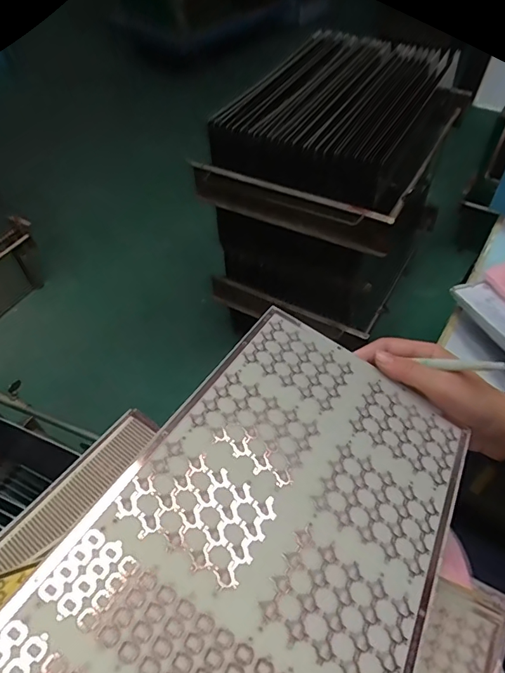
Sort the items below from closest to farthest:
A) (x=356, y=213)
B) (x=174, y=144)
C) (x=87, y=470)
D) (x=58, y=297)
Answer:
(x=87, y=470) → (x=356, y=213) → (x=58, y=297) → (x=174, y=144)

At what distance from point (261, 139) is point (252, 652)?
76.0 cm

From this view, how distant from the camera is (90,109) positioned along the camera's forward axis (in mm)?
1801

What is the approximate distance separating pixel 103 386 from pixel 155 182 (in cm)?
88.2

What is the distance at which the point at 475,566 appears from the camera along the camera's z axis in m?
0.47

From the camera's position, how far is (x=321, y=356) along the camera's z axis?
371 millimetres

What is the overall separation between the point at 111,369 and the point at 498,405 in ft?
4.23

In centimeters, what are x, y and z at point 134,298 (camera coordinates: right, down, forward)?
(-37.5, -12.0, 150.0)

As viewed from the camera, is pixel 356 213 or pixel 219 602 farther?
pixel 356 213

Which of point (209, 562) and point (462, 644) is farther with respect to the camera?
point (462, 644)

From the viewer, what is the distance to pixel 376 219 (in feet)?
2.54

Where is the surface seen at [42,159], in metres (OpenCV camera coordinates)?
(-0.787, -0.666, 1.767)

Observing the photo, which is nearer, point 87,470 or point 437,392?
point 437,392

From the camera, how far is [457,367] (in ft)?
1.19

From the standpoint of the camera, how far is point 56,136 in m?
1.79

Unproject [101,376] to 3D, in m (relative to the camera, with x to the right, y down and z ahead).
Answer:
(-0.474, 0.124, 1.476)

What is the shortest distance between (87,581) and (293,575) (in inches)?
4.16

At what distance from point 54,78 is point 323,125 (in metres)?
1.38

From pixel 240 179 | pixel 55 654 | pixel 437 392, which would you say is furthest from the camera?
pixel 240 179

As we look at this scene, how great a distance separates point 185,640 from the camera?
221 mm

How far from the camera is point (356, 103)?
0.81 m

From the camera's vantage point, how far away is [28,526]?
0.54 meters
